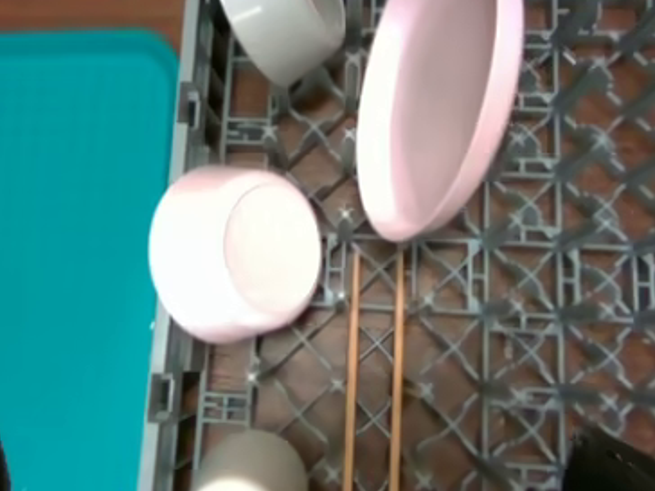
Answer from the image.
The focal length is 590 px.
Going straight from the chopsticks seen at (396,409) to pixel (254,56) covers 10 in.
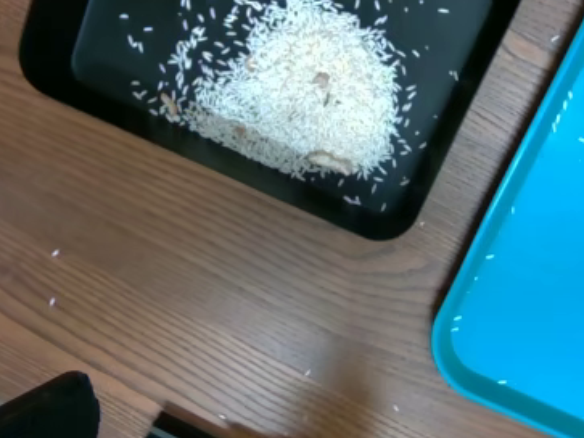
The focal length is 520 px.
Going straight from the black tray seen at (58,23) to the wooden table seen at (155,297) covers 8 in.
